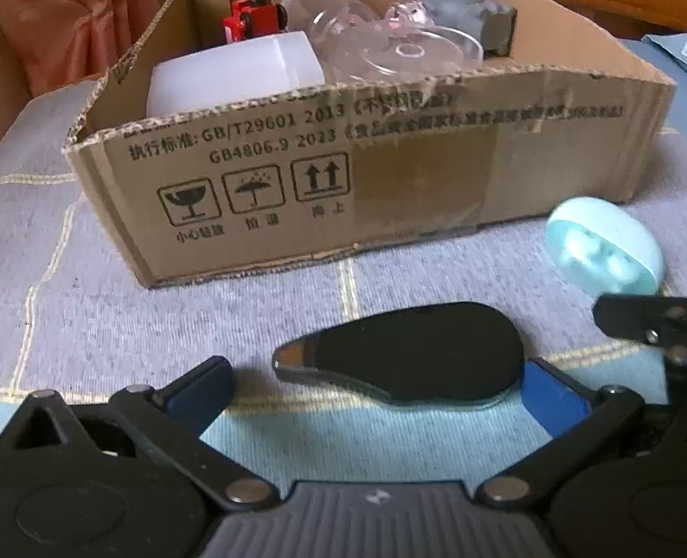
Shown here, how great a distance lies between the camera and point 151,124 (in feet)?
0.403

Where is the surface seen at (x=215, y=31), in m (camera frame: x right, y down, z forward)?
(-0.109, -0.200, 0.309)

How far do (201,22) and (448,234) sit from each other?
0.893 ft

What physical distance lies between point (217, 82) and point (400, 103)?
0.096 m

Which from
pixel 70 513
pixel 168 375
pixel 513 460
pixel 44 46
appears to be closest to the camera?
pixel 70 513

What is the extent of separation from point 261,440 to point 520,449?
87mm

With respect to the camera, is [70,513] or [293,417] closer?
[70,513]

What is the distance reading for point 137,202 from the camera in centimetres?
14.3

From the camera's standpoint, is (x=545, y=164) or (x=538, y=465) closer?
(x=538, y=465)

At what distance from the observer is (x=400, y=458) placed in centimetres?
13.5

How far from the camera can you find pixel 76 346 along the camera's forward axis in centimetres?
16.5

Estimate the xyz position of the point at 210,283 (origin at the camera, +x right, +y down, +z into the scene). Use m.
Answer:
(-0.057, 0.002, 0.182)

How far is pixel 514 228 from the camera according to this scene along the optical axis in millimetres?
194

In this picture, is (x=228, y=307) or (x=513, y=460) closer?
(x=513, y=460)

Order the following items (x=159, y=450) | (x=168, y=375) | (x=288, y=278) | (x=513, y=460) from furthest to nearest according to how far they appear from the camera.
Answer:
(x=288, y=278), (x=168, y=375), (x=513, y=460), (x=159, y=450)

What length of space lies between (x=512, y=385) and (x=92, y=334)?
169 mm

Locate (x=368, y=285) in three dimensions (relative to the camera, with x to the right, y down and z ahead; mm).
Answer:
(10, 3, 179)

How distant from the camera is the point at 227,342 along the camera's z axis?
6.48 inches

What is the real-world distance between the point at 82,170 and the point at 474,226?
6.29 inches

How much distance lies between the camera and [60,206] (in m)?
0.221

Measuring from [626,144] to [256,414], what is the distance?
0.632 ft

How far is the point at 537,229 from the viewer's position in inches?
7.58

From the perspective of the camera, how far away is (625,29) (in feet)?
1.967
